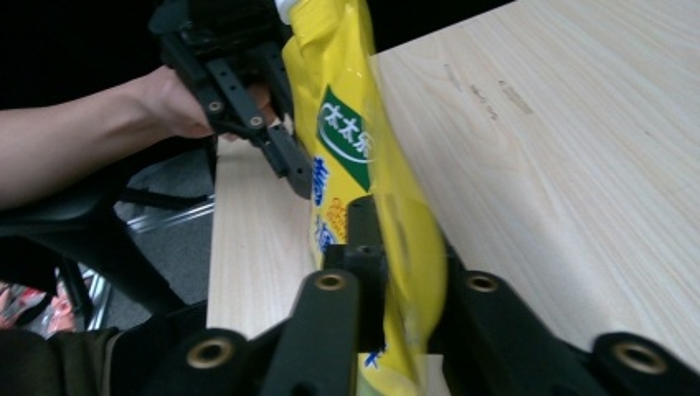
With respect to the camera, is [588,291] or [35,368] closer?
[588,291]

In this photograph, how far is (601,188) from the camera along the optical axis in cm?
23.7

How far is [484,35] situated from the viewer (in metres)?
0.371

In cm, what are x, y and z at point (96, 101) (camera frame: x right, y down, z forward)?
(-22.4, -8.5, 31.5)

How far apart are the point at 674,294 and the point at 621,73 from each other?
0.187 meters

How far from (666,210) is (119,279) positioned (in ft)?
1.905

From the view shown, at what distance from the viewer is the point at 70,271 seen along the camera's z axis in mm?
1142

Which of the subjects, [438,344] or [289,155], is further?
[289,155]

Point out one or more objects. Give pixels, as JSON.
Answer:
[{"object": "pouch", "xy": [347, 131]}]

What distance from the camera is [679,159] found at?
0.764 feet

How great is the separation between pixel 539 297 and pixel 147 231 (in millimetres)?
1367

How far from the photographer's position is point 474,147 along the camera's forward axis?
0.289 meters

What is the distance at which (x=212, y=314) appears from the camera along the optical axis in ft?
0.884

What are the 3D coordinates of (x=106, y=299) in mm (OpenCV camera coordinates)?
(-805, 337, 1180)

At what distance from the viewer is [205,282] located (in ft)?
3.554

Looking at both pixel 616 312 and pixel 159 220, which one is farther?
pixel 159 220

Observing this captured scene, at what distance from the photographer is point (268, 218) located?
0.311 metres

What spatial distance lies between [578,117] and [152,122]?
352mm
